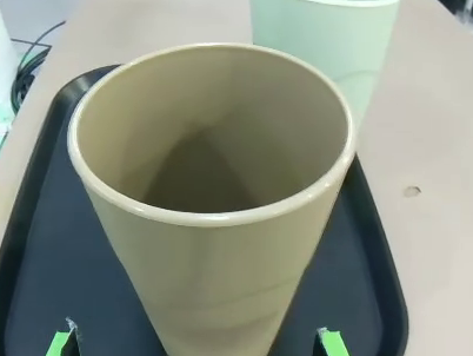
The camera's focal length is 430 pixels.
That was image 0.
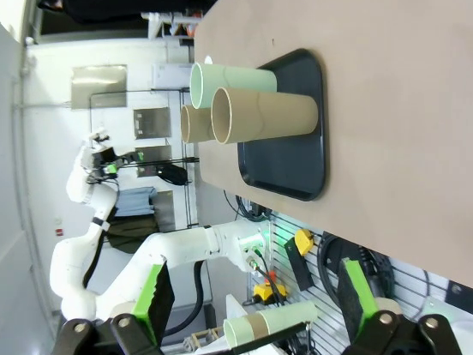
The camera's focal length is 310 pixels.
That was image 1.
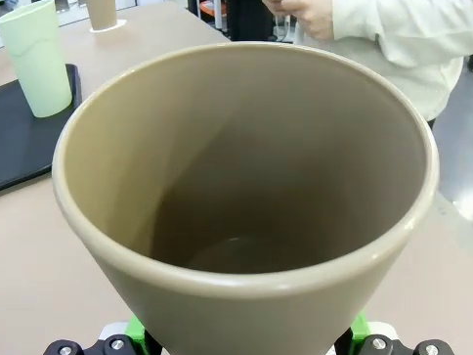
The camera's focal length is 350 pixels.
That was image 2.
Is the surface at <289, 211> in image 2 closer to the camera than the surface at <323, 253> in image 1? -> Yes.
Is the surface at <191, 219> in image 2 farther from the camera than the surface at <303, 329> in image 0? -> No.
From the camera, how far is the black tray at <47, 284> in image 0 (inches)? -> ~10.1in.
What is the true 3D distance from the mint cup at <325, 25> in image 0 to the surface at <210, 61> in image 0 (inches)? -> ~2.9in.
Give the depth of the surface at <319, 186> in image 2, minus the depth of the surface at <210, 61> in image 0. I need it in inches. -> -1.4in.
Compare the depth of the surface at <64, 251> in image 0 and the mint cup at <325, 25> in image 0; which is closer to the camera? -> The mint cup at <325, 25> in image 0.
